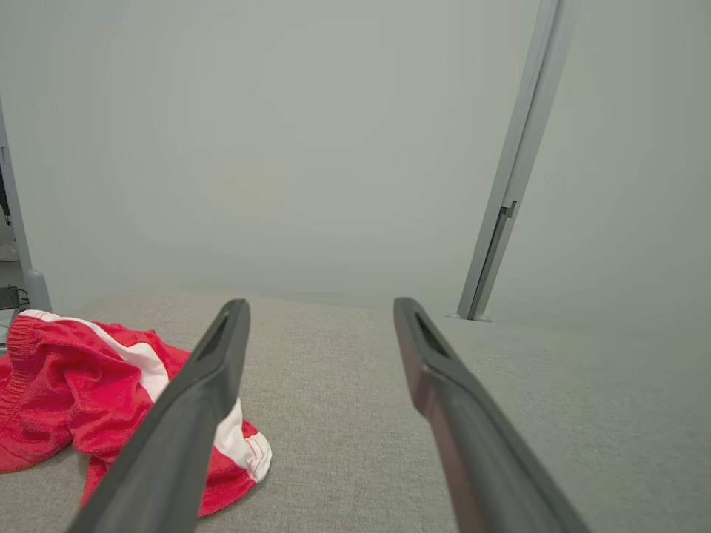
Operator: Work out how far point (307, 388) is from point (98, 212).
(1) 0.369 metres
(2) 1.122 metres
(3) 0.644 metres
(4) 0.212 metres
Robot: 3
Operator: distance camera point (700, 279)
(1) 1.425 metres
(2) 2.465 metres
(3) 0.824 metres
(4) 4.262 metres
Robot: 3
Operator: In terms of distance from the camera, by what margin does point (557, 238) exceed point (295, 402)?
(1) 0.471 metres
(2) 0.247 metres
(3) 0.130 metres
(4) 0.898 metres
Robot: 1
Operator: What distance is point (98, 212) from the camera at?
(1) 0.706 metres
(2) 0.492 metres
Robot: 1
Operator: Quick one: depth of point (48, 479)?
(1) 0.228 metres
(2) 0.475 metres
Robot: 1
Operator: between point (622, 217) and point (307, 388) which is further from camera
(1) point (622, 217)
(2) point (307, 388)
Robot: 1
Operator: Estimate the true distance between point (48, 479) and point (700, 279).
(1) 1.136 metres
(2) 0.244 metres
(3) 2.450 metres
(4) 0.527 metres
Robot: 1
